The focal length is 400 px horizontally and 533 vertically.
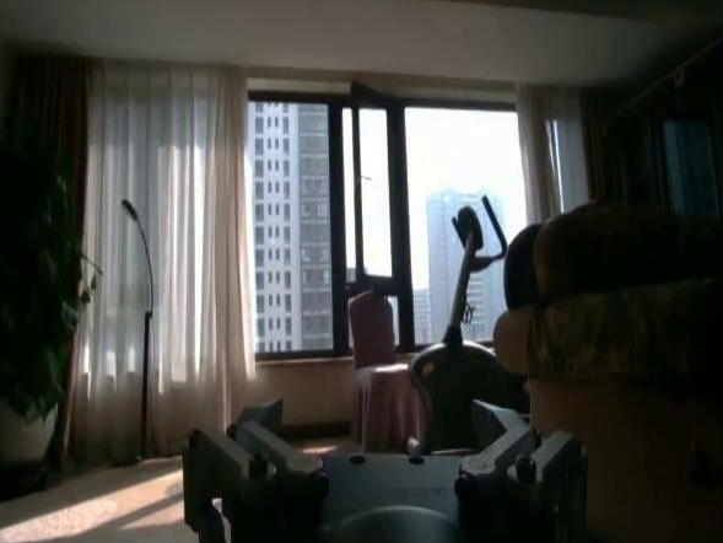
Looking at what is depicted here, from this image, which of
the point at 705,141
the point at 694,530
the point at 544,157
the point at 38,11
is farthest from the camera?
the point at 544,157

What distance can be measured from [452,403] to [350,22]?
210.8cm

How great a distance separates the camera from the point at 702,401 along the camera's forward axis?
1025 millimetres

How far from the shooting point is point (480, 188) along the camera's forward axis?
12.894 feet

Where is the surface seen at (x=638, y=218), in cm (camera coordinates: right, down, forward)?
(118.6, -17.1, 171.9)

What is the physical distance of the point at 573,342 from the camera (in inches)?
50.73

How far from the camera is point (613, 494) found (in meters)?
1.292

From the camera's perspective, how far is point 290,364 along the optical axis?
329.9 centimetres

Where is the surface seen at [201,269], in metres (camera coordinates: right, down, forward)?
(-1.286, -0.010, 3.204)

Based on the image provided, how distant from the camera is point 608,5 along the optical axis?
2.883m

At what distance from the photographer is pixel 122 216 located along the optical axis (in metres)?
3.168

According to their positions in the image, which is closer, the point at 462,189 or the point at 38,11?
the point at 38,11

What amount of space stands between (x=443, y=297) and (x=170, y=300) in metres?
2.355

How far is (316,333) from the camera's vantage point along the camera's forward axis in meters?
3.540

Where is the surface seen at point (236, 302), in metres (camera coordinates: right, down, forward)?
(-1.006, 0.189, 3.195)

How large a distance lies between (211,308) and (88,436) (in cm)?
111.2

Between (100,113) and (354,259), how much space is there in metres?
2.275

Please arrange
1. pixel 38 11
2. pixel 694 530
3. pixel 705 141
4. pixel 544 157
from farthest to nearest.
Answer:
pixel 544 157
pixel 705 141
pixel 38 11
pixel 694 530

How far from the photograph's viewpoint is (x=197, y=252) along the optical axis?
3.220 metres

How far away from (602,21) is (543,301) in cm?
223.6

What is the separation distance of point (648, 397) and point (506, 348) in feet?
1.911

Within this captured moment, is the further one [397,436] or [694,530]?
[397,436]

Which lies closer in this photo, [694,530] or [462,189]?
[694,530]
